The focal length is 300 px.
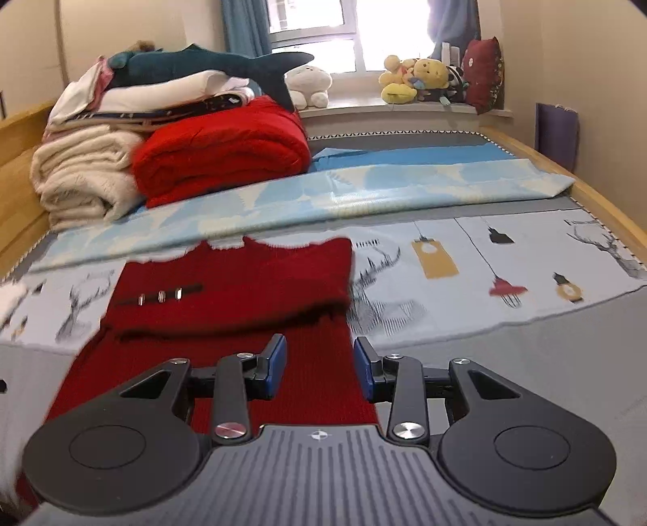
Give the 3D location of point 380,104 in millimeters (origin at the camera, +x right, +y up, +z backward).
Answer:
(256, 717, -1137)

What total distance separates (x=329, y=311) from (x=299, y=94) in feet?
3.74

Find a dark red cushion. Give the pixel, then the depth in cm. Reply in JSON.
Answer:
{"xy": [485, 73], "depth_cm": 102.2}

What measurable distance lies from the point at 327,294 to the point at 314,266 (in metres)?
0.09

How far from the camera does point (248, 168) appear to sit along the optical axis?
840mm

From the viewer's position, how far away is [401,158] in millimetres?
911

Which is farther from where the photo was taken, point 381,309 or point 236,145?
point 236,145

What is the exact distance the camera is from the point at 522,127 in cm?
106.1

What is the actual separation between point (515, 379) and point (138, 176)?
1055 millimetres

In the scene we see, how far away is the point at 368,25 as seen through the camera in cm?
157.4

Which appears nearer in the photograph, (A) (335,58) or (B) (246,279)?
(B) (246,279)

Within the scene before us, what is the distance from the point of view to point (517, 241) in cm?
52.0

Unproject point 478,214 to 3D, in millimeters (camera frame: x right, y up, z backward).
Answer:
(361, 133, -616)

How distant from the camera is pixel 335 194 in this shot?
2.437 feet

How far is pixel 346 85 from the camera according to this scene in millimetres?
1349

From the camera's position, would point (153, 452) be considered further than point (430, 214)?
No

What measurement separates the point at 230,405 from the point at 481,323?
0.40 meters

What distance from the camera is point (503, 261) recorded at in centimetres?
47.8
